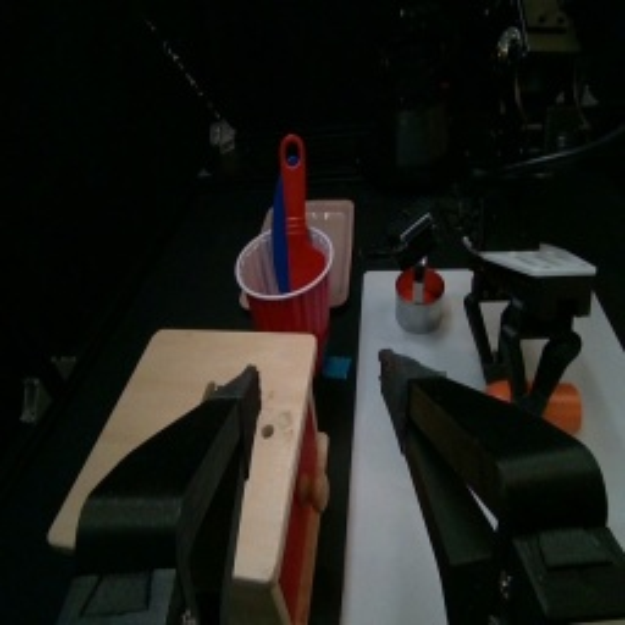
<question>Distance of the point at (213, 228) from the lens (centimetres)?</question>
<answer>64.9</answer>
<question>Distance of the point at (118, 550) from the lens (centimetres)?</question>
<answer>6.9</answer>
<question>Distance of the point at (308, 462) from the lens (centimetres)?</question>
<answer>30.2</answer>
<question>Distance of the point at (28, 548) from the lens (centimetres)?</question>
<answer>35.5</answer>
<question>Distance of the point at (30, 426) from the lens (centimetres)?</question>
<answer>42.7</answer>
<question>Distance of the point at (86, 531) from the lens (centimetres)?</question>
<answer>7.0</answer>
